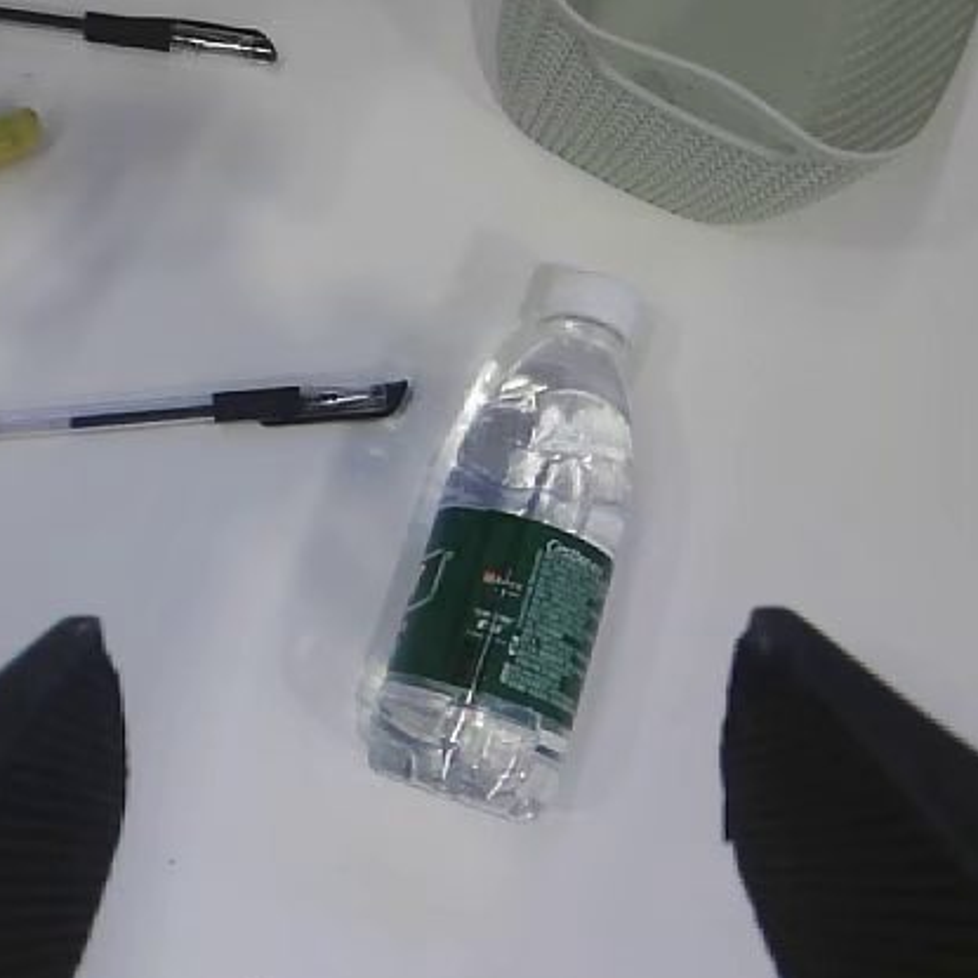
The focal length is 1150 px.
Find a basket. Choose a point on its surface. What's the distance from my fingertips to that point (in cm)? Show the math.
Where the fingertips would meet: at (418, 645), depth ≈ 12.1 cm
Basket: at (727, 48), depth ≈ 48.4 cm
Forward = object depth − fingertip depth = 48.4 − 12.1 = 36.3 cm
Right of the fingertips ≈ 12.5 cm
Down from the fingertips ≈ -17.3 cm
Total distance = √(forward² + right² + down²) = √(36.3² + 12.5² + (-17.3)²) = 42.1 cm
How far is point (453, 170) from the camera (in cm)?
44.3
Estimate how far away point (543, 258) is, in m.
0.441
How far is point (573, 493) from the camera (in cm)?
36.0
